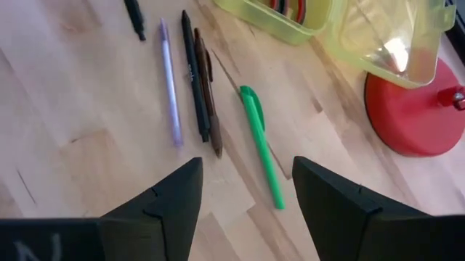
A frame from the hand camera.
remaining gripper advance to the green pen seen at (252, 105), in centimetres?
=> 15.7cm.
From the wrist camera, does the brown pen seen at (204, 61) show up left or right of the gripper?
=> Left.
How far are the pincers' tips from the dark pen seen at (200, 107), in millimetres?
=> 147mm.
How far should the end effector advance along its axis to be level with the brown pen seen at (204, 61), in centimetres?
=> 16.8cm.
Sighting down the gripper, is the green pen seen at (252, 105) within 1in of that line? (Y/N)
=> Y.
